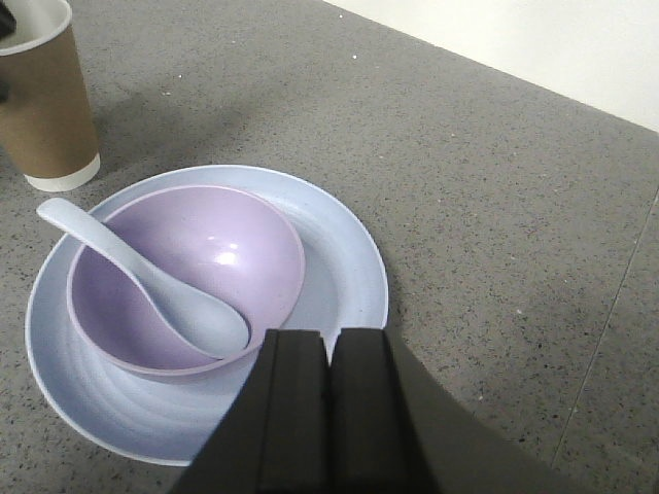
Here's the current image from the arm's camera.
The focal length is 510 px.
[INFO] point column 64, row 66 observed depth: 34.9 centimeters
[INFO] point column 522, row 58 observed depth: 56.8 centimeters
[INFO] point column 385, row 301 observed depth: 33.2 centimeters
[INFO] point column 149, row 218 observed depth: 34.0 centimeters
[INFO] point column 445, row 244 observed depth: 40.9 centimeters
[INFO] point column 210, row 121 observed depth: 49.1 centimeters
[INFO] point column 373, row 173 distance from lens: 46.0 centimeters
